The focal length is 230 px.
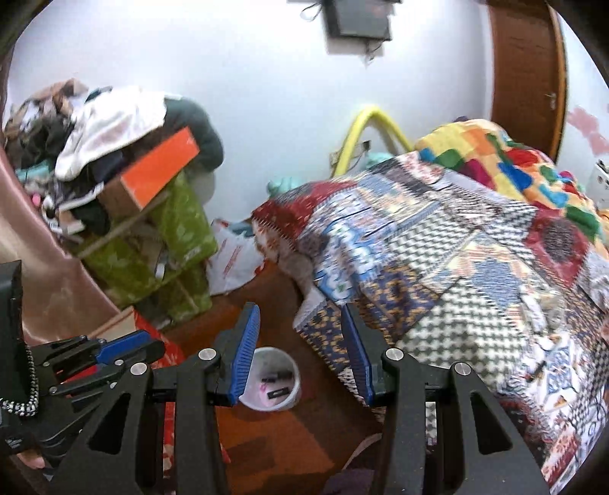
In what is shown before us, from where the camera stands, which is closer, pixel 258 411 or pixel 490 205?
pixel 490 205

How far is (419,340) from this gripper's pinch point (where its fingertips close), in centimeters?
29.1

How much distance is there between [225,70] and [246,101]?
189 millimetres

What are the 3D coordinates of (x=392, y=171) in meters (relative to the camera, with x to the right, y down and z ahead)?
(0.302, -0.257, 0.676)

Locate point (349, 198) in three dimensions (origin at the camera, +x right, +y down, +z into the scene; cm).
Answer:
(11.5, -11.9, 50.4)

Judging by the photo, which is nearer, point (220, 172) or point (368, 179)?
point (368, 179)

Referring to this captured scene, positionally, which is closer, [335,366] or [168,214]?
[335,366]

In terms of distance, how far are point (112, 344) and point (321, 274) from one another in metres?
0.36

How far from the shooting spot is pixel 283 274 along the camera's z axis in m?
1.07

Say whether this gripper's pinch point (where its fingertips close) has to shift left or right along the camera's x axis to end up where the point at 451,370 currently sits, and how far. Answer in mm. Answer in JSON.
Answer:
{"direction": "right", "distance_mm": 55}

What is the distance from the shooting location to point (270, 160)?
1.14 metres

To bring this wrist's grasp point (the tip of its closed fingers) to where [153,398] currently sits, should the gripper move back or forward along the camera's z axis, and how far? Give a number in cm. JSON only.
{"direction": "back", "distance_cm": 7.5}

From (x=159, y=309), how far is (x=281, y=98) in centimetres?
111.9

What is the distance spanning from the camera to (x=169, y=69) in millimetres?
638

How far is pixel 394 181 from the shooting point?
60.6cm

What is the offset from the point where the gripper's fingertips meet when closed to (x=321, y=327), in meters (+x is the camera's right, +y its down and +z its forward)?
(0.046, 0.110, 0.312)

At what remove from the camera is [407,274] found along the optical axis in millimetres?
390

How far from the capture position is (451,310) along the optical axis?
1.041 ft

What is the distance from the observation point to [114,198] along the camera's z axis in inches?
16.49

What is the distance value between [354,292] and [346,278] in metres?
0.03

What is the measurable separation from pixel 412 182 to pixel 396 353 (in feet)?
2.22

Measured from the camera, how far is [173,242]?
0.63 meters

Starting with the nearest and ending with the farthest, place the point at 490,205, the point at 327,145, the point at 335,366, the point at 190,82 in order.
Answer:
1. the point at 335,366
2. the point at 490,205
3. the point at 190,82
4. the point at 327,145

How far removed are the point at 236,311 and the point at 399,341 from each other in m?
0.76

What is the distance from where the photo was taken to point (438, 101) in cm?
136.2

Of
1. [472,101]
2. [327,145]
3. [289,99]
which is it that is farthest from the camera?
[472,101]

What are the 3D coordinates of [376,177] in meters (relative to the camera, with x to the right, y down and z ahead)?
(0.222, -0.209, 0.610)
